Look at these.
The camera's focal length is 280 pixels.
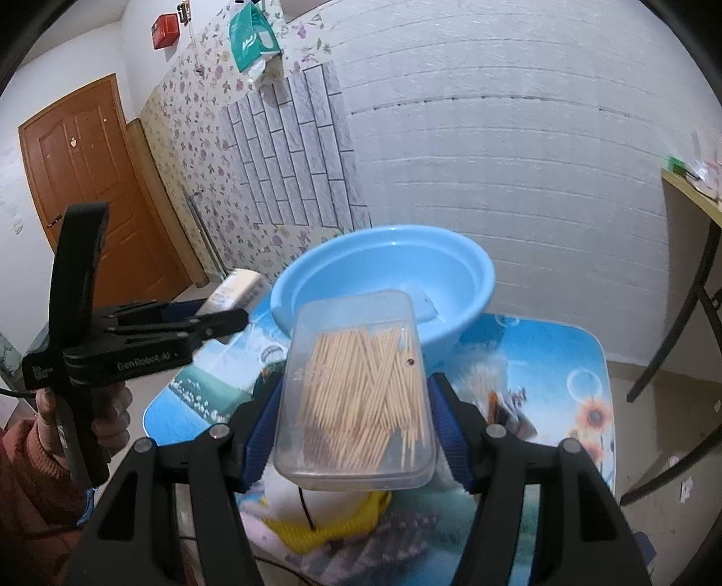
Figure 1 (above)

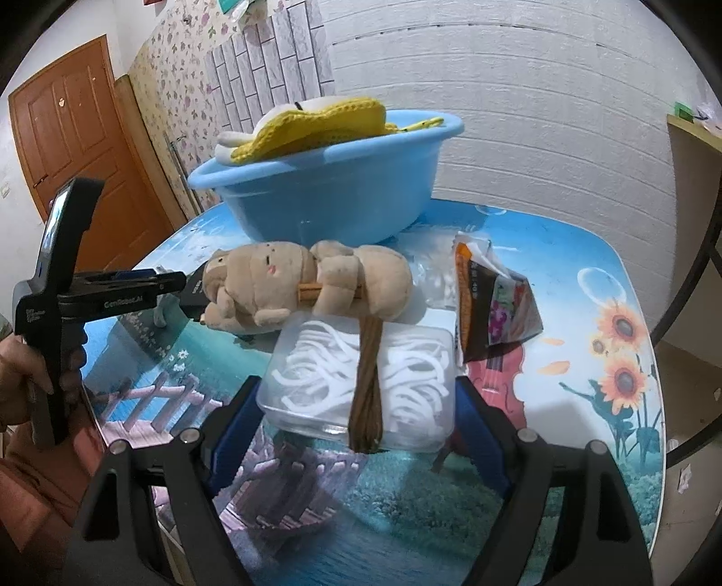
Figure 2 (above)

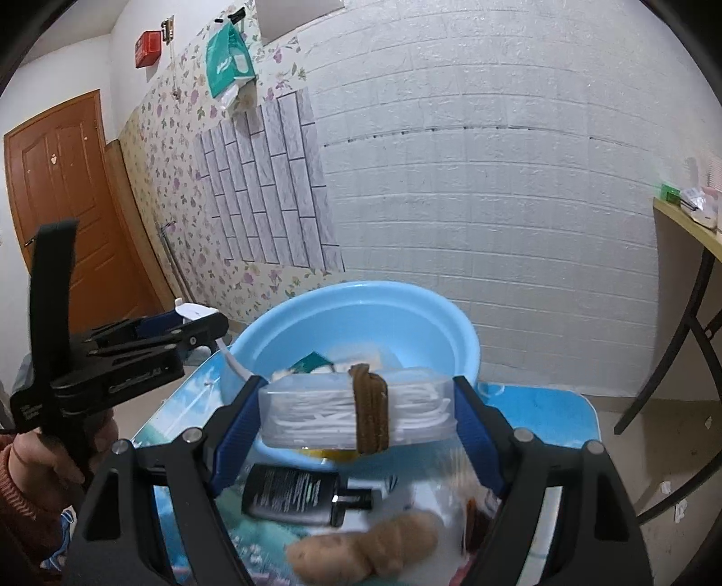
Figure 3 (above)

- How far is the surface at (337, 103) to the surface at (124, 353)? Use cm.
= 72.2
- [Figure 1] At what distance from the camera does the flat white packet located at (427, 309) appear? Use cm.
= 35.4
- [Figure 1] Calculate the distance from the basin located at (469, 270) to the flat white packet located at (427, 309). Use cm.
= 7.7
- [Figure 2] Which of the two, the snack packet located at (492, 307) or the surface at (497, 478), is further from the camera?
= snack packet located at (492, 307)
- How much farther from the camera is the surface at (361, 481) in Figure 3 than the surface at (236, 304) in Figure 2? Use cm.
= 9.6
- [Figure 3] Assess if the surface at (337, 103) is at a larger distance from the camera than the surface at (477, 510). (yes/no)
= Yes.
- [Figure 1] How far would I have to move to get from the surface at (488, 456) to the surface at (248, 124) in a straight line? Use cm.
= 119.0
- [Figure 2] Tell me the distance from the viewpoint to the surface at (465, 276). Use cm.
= 12.8
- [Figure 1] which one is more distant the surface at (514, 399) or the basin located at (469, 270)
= basin located at (469, 270)
